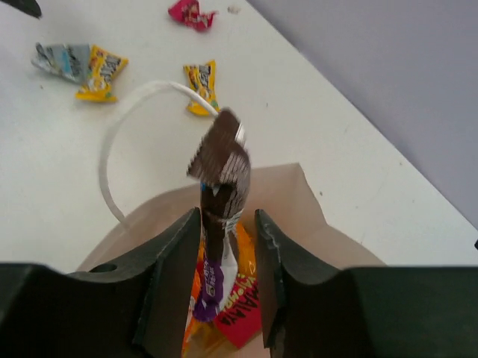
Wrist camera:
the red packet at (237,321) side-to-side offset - right 5 millimetres
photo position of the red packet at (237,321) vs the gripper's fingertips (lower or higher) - lower
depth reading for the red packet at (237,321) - 305 millimetres
